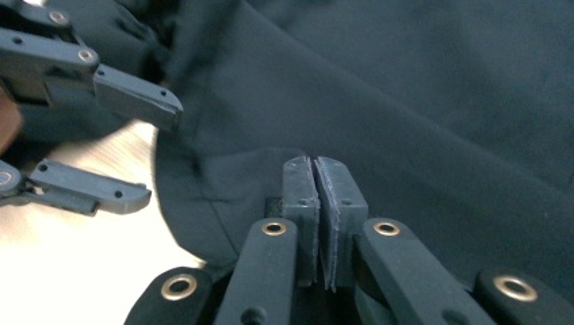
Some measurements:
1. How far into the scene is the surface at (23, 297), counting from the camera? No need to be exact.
0.18 metres
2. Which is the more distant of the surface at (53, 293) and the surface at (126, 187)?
the surface at (53, 293)
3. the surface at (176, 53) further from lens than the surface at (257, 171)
yes
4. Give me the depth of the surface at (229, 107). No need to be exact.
0.19 metres
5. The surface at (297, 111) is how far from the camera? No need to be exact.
0.18 metres
